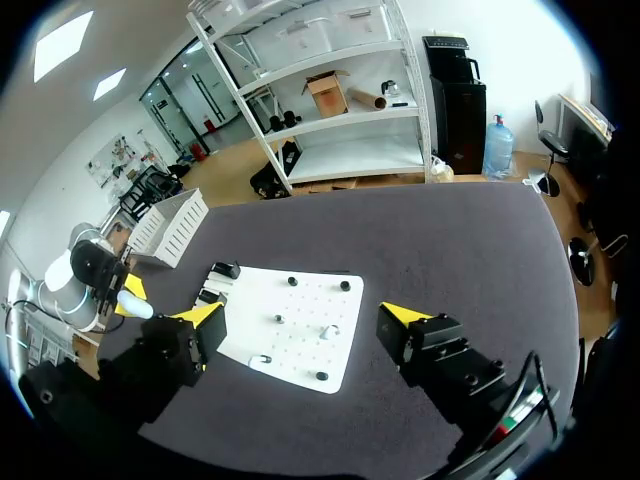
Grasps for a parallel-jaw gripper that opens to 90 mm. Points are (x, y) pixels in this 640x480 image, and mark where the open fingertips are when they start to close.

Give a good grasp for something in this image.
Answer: [[322, 388], [325, 363]]

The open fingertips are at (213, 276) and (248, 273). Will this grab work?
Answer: Yes

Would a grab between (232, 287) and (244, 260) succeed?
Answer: Yes

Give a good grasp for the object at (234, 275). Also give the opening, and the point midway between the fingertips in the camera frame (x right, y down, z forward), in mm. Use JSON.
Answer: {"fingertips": [[223, 288], [237, 257]], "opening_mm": 67, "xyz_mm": [-140, 72, 364]}

